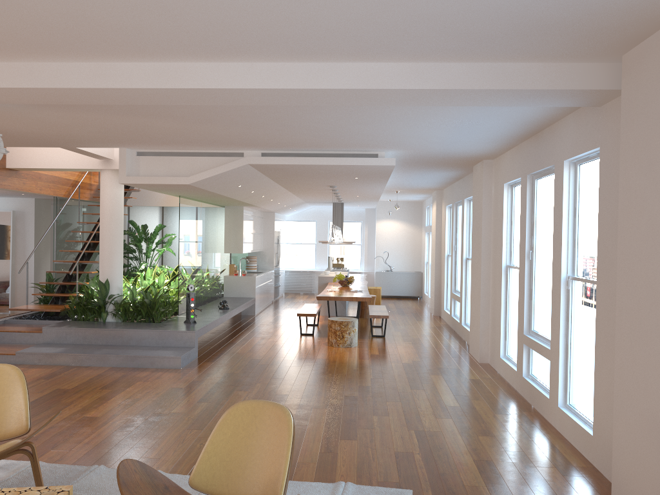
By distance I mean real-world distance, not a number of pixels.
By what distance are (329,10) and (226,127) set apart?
2881mm

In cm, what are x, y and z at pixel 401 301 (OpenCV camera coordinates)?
(188, 142, 1512)

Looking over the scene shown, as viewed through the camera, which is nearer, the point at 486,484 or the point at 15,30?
the point at 15,30

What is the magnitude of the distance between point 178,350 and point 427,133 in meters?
4.14

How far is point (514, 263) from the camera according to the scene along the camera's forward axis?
270 inches

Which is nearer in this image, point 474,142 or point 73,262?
point 474,142

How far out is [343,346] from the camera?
8.53 meters

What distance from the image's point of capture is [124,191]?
11084 millimetres

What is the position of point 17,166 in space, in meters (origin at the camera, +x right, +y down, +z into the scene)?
(-4.54, -1.18, 8.31)

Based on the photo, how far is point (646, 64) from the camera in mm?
3254

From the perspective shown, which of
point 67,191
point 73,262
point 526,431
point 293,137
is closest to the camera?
point 526,431

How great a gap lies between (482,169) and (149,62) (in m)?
5.00

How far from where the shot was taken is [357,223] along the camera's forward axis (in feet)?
55.8

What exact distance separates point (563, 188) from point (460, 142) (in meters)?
1.58

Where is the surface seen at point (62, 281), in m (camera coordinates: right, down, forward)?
(-4.34, 0.55, 9.29)

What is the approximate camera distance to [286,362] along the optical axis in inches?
294

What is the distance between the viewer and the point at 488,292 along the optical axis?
7613 millimetres

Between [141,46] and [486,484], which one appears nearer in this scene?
[141,46]

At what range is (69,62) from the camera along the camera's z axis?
12.8 feet

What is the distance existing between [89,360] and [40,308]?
1891 mm

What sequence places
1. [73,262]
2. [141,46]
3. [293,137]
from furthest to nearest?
[73,262], [293,137], [141,46]

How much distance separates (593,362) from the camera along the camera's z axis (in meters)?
4.41

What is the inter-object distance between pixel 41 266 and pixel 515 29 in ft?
37.3
